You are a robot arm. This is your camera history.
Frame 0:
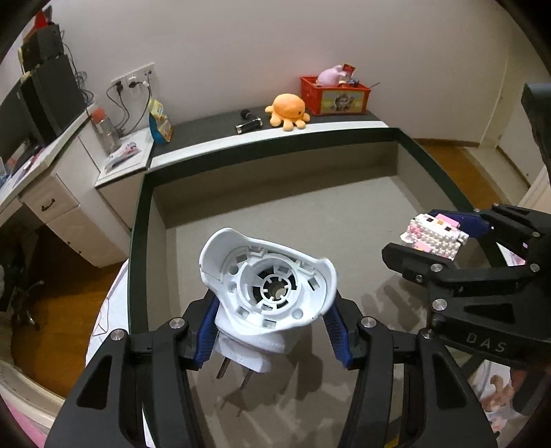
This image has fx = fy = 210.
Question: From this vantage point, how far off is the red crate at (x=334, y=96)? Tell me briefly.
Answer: About 0.855 m from the camera.

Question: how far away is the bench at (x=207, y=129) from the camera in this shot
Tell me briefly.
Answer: It's about 0.886 m away.

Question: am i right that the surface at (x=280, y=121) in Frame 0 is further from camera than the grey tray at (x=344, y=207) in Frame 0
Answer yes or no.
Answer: yes

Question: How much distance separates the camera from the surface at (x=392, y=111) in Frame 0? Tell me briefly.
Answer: Its depth is about 1.196 m.

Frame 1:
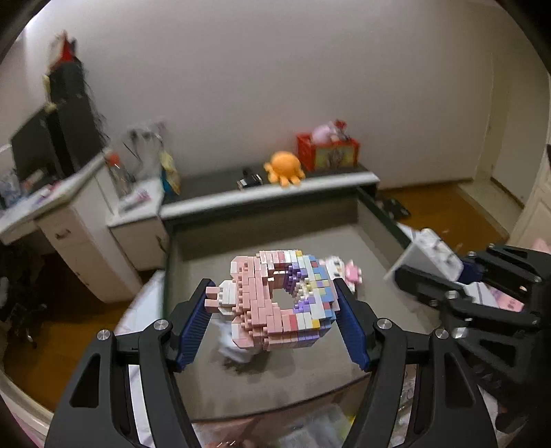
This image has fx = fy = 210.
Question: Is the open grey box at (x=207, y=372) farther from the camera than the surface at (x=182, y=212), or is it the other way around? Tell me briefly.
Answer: The surface at (x=182, y=212) lies farther out.

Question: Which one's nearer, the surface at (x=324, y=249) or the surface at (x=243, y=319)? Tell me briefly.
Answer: The surface at (x=243, y=319) is closest.

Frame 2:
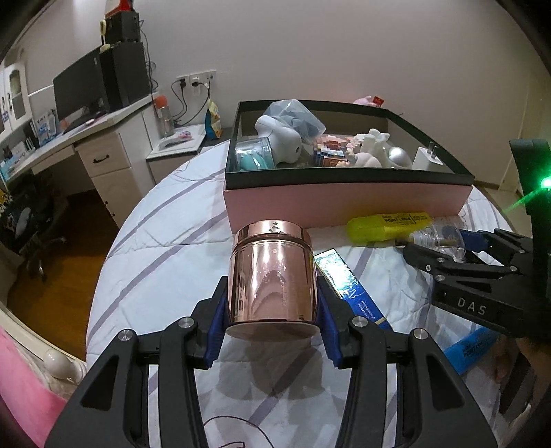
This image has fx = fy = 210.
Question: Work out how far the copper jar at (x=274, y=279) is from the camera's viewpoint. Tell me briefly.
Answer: Maybe 0.083 m.

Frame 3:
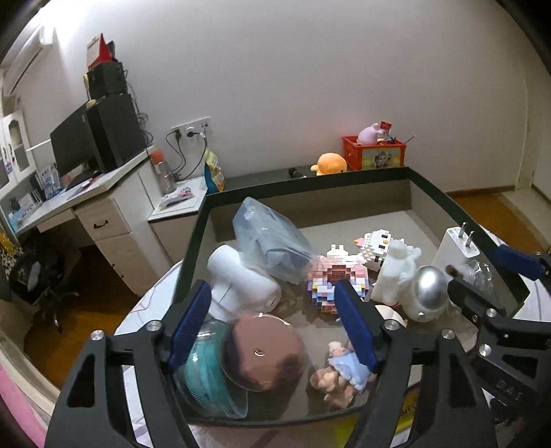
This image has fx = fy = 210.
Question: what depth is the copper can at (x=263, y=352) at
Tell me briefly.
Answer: 0.098 m, roughly.

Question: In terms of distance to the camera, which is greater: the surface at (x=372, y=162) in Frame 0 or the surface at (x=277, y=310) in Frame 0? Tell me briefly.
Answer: It would be the surface at (x=372, y=162) in Frame 0.

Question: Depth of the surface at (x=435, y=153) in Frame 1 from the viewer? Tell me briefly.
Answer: It's 1.503 m away.

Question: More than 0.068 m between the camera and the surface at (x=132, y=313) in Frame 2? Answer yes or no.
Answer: yes

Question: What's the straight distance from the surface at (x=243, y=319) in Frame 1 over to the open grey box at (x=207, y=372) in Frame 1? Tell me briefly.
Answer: It comes to 0.133 m.

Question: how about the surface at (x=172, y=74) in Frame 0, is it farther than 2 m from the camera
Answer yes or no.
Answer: no

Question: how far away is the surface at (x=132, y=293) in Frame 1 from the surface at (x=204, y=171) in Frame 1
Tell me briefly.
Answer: About 0.817 m.

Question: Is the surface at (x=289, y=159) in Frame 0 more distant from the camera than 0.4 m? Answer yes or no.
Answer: no

